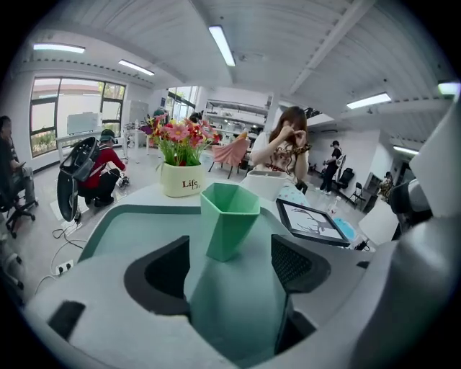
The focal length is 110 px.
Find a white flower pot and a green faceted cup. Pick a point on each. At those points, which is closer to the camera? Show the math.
White flower pot: pixel (180, 179), depth ≈ 23.6 cm
Green faceted cup: pixel (229, 220), depth ≈ 9.5 cm
Compare the depths: 9.5 < 23.6
Closer to the camera: green faceted cup
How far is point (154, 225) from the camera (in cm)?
15.6
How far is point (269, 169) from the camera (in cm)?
78.9
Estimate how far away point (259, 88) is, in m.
2.77
